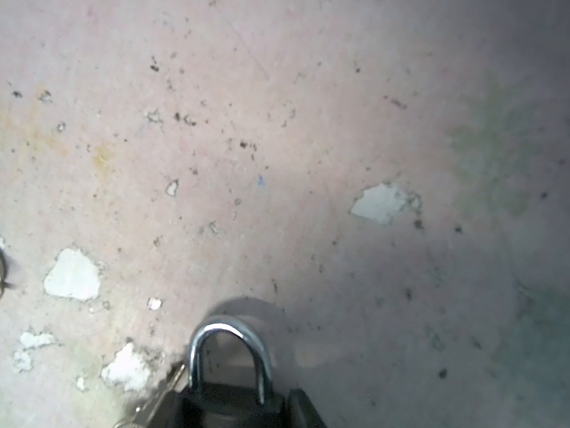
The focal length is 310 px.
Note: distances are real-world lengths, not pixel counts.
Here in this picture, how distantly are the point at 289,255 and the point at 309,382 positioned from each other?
37 millimetres

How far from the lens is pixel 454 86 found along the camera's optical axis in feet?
0.304

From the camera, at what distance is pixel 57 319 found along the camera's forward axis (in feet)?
0.322

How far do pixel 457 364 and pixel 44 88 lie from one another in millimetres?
149

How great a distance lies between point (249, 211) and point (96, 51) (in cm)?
6.9

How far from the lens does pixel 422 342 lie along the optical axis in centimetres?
9.6

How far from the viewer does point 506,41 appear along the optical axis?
0.092 m

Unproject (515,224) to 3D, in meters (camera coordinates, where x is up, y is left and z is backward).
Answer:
(-0.003, -0.058, -0.094)

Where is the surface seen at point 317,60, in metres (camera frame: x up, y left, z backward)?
(0.040, -0.008, -0.093)

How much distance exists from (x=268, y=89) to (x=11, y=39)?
8.9cm

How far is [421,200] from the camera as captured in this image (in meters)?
0.094

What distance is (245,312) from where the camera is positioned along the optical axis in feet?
0.317

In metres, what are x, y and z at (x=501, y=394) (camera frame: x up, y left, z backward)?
(-0.046, -0.058, -0.096)

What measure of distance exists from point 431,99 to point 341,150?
0.025 meters

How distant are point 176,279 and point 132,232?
0.067ft

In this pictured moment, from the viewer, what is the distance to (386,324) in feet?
0.315

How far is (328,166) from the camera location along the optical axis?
0.094 m

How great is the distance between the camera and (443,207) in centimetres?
9.4
